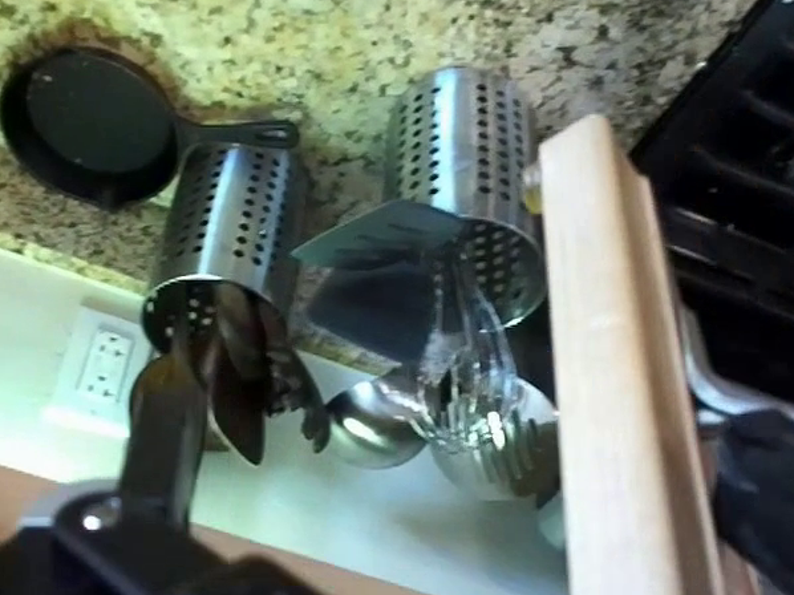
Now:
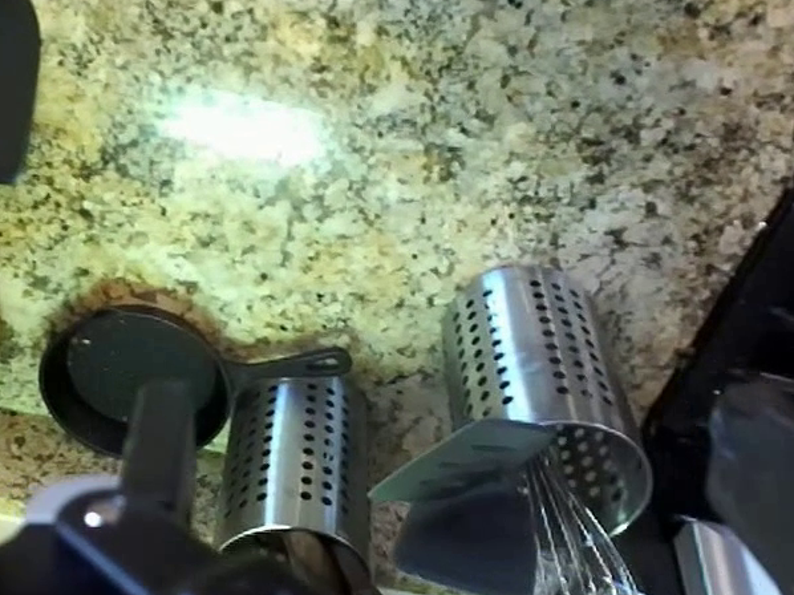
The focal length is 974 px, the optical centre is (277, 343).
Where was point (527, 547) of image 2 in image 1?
[425, 321]
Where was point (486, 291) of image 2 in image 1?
[435, 88]
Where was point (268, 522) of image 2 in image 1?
[201, 272]
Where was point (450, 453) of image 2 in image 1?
[370, 227]
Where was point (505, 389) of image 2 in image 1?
[433, 181]
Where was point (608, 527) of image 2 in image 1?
[503, 320]
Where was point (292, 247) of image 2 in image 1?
[258, 15]
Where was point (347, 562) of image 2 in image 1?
[268, 318]
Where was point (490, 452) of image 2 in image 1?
[406, 232]
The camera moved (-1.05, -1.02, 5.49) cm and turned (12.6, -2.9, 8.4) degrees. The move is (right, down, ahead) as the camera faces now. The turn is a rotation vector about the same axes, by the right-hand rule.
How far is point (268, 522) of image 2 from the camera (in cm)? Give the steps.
Same point in image 1: (201, 272)
Lens distortion: small
Corrected for the turn = (201, 272) rotated by (-12.6, 2.9, -8.4) degrees = (256, 495)
Parallax in y = 495 - 522 = -27 px
Pixels from centre = 495 - 343 = 152 px
Depth = (focal length * move down - pixels from centre * move ahead) / parallax = (974 * (-1.02) - 152 * 5.49) / (-27) = (-993.48 - 834.48) / (-27) = -1827.96 / (-27) = 67.7 cm
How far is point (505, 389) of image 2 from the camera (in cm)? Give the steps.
Same point in image 1: (433, 181)
Lens distortion: small
Corrected for the turn = (433, 181) rotated by (-12.6, 2.9, -8.4) degrees = (472, 371)
Parallax in x = 472 - 505 = -33 px
Pixels from centre = 472 - 277 = 195 px
Depth = (focal length * move right - pixels from centre * move ahead) / parallax = (974 * (-1.05) - 195 * 5.49) / (-33) = (-1022.7 - 1070.55) / (-33) = -2093.25 / (-33) = 63.4 cm
